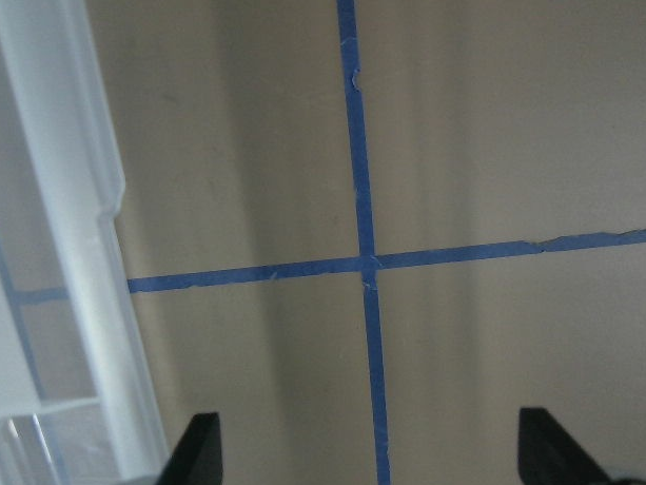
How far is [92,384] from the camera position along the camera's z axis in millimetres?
342

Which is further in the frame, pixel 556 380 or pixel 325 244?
pixel 556 380

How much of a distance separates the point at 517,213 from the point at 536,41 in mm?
103

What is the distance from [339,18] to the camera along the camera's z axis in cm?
27.9

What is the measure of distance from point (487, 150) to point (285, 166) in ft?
0.410

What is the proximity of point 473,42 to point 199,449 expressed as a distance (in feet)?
0.854

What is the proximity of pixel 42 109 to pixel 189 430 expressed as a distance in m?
0.240

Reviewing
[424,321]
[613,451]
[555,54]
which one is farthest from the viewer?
[613,451]

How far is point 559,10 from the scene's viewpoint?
0.279 metres

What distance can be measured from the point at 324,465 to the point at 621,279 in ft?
0.814

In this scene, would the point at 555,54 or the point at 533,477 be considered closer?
the point at 533,477

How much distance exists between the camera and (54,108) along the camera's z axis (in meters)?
0.289

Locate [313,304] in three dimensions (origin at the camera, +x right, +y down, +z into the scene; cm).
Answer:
(-0.6, 4.1, 32.8)

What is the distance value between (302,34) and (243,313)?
0.585 feet

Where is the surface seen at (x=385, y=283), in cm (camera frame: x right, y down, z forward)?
(4.1, 2.7, 32.5)

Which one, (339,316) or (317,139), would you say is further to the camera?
(339,316)

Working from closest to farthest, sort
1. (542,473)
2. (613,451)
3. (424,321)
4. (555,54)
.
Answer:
1. (542,473)
2. (555,54)
3. (424,321)
4. (613,451)

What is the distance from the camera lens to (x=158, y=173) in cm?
30.2

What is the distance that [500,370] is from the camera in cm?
34.5

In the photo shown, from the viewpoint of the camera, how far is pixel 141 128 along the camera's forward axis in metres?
0.294

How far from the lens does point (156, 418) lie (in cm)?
35.1

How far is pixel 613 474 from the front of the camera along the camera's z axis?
1.214 feet

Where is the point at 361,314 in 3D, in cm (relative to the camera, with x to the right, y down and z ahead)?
(2.6, 4.9, 33.1)
